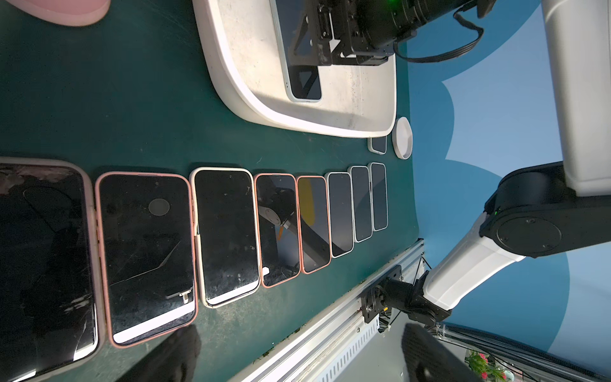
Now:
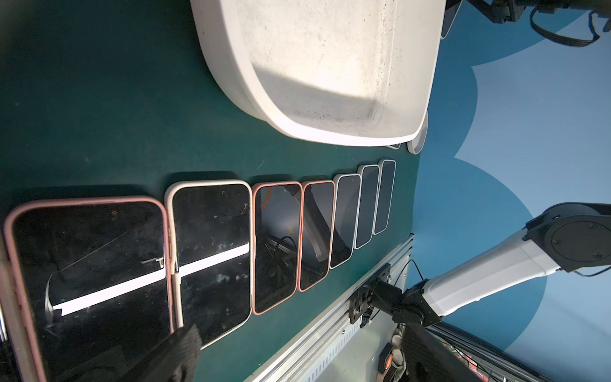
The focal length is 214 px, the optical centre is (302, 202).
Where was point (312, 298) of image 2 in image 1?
[318, 284]
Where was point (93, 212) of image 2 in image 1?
[144, 181]
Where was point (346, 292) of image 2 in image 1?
[354, 288]
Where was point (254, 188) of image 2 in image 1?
[254, 176]
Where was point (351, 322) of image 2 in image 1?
[366, 321]
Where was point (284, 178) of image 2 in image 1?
[279, 171]
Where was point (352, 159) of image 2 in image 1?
[341, 162]
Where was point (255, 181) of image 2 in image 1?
[255, 172]
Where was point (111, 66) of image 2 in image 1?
[158, 93]
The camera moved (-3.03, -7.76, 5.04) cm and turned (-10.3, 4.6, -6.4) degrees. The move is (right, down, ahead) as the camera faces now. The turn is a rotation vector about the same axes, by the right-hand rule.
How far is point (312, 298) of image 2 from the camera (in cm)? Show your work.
In image 1: (318, 284)
Lens distortion: small, but non-square pixels can throw off triangulation
Estimated depth ≈ 35.3 cm
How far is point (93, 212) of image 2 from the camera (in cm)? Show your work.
In image 1: (144, 181)
Lens distortion: small
With the camera's turn undone = (144, 181) rotated by (10.3, -4.6, 6.4) degrees = (114, 117)
Disparity in y = 117 - 212 = -95 px
Pixels from centre = 117 - 202 = -85 px
Depth = (focal length × move down - pixels from centre × move ahead) / disparity = (214 × (-7.76) - (-85) × 5.04) / (-95) = (-1660.64 - (-428.4)) / (-95) = -1232.24 / (-95) = 13.0 cm
